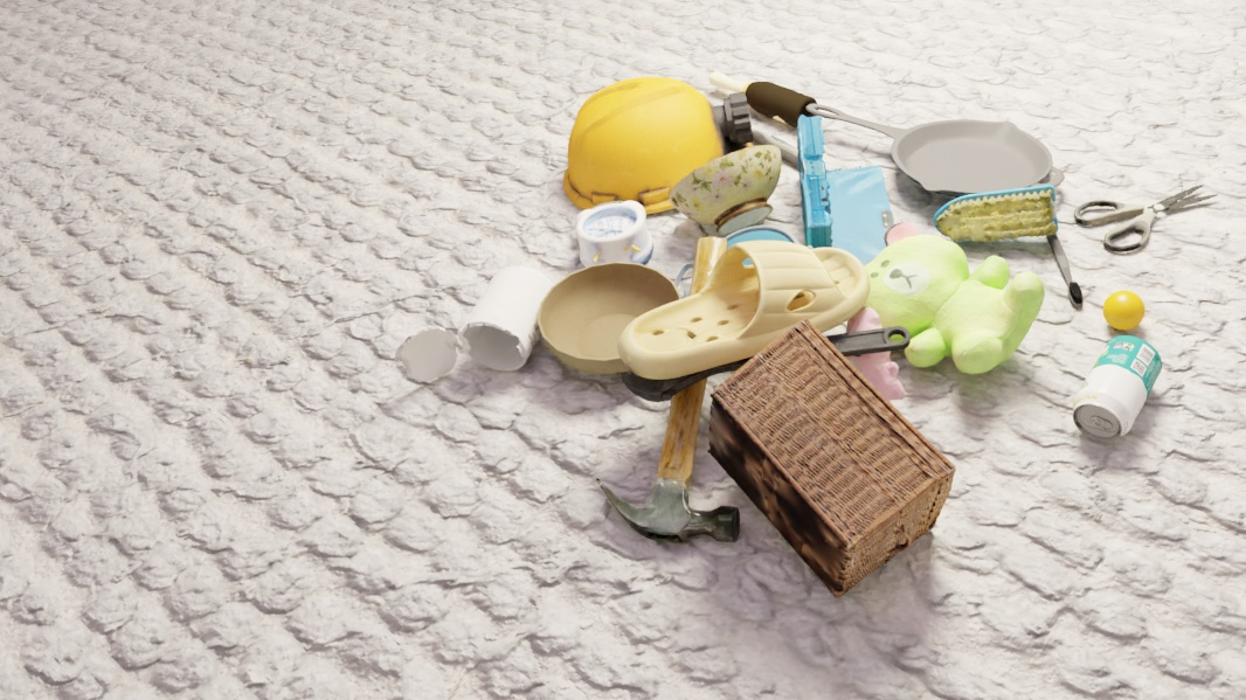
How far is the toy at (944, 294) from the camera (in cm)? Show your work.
Edge pixels: (866, 300), (1043, 300)
Actual size across the line of sight ~ 17.8 cm
Apparent size = 1043 - 866 = 177 px
Focal length ~ 1070 px
Depth = focal length * actual size / apparent size = 1070 * 17.8 / 177 = 107.6 cm
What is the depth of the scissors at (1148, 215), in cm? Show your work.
Edge pixels: (1073, 218), (1213, 198)
Actual size across the line of sight ~ 15.9 cm
Apparent size = sqrt((1213 - 1073)**2 + (218 - 198)**2) = 141 px
Depth = focal length * actual size / apparent size = 1070 * 15.9 / 141 = 120.7 cm
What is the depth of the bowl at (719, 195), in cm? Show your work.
Edge pixels: (671, 202), (782, 162)
Actual size across the line of sight ~ 13.9 cm
Apparent size = sqrt((782 - 671)**2 + (202 - 162)**2) = 118 px
Depth = focal length * actual size / apparent size = 1070 * 13.9 / 118 = 126.0 cm
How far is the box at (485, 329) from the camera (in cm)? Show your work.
Edge pixels: (415, 382), (554, 281)
Actual size across the line of sight ~ 18.4 cm
Apparent size = sqrt((554 - 415)**2 + (382 - 281)**2) = 172 px
Depth = focal length * actual size / apparent size = 1070 * 18.4 / 172 = 114.5 cm
